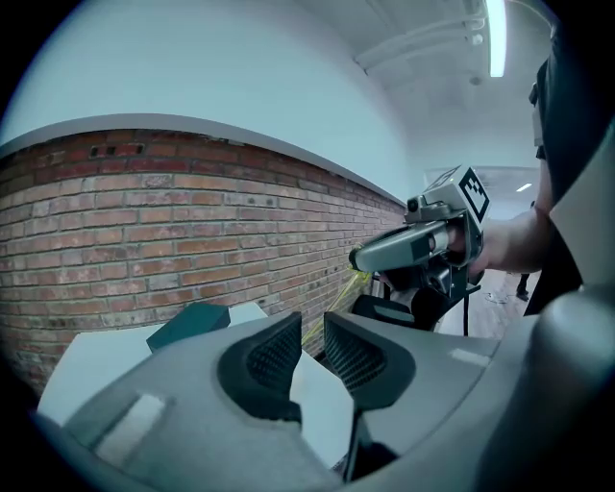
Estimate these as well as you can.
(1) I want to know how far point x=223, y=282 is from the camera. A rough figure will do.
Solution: 522 millimetres.
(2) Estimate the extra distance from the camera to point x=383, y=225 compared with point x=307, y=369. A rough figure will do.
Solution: 1287 millimetres.
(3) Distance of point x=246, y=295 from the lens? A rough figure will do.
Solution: 592 millimetres.
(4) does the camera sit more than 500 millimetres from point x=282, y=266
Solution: Yes.
